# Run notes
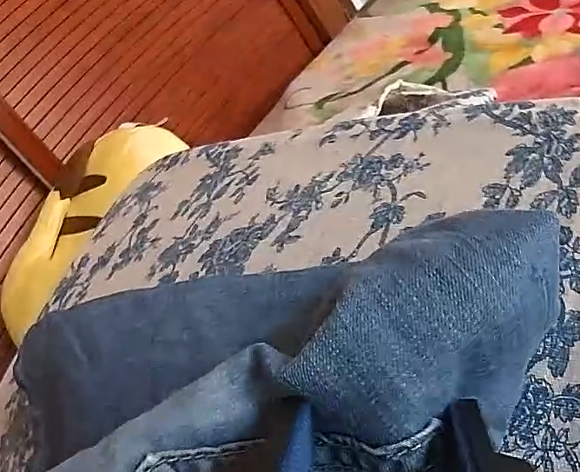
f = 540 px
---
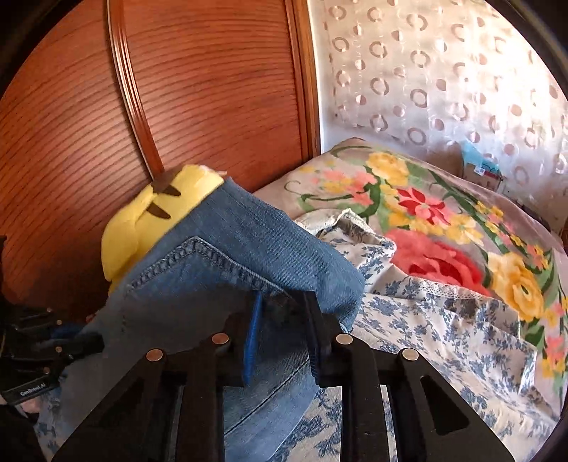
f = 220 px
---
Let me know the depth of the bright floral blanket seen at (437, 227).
0.572 metres.
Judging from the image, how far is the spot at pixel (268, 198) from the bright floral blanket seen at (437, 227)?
0.545 metres.
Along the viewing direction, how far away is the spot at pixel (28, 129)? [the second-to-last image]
0.787 metres.
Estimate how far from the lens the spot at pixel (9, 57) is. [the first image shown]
0.753 metres.
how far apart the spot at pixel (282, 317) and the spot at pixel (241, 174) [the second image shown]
0.711 metres.
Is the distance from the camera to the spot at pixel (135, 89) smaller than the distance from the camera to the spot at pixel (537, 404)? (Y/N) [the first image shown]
N.
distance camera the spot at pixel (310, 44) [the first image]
1.234 metres.
